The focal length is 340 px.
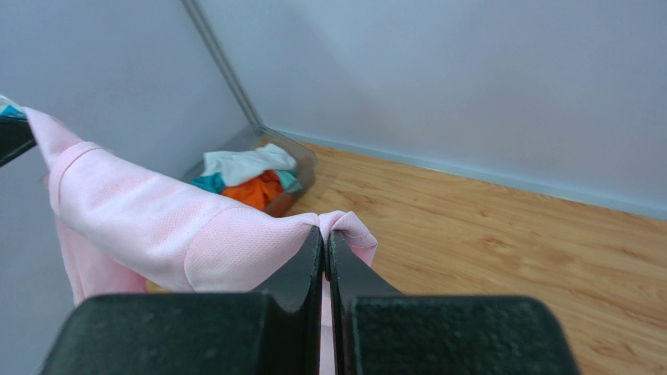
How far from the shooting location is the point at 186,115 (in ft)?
2.991

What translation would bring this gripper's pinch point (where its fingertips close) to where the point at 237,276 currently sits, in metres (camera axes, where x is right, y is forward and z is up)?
(-0.043, 0.010, -0.026)

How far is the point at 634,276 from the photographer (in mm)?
572

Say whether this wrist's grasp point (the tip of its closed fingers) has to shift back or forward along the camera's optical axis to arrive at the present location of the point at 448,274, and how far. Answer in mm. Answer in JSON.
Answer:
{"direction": "forward", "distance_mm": 509}

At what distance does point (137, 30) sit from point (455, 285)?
868mm

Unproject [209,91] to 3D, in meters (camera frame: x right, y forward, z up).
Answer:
(-0.339, 0.946, 0.269)

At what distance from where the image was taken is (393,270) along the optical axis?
2.273ft

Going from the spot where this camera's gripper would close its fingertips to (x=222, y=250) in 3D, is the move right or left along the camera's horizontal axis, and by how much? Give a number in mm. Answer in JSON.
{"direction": "left", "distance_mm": 51}

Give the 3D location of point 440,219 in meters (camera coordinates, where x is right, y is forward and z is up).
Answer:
(0.245, 0.737, -0.073)

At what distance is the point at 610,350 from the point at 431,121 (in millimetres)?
507

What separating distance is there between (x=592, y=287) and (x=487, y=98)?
38.2 centimetres

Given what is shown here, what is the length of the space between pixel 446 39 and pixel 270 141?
61.9 cm

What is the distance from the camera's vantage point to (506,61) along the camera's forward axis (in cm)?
56.3

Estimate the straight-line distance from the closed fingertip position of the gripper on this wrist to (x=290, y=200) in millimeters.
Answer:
722

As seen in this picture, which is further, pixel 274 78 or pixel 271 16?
pixel 274 78

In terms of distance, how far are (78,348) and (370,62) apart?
0.736 m

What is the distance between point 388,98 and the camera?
2.484 ft

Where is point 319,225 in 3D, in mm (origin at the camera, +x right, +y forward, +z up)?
(-4, 139, -16)

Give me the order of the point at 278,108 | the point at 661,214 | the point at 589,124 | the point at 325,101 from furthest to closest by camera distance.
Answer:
the point at 278,108, the point at 325,101, the point at 661,214, the point at 589,124

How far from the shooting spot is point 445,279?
65.4 cm

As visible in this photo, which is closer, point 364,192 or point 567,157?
point 567,157

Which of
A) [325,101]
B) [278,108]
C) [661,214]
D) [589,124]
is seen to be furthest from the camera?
[278,108]

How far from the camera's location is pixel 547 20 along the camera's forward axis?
488 mm

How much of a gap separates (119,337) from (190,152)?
39.63 inches

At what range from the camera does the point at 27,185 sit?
675 millimetres

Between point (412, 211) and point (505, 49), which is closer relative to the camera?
point (505, 49)

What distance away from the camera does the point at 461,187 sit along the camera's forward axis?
77.4cm
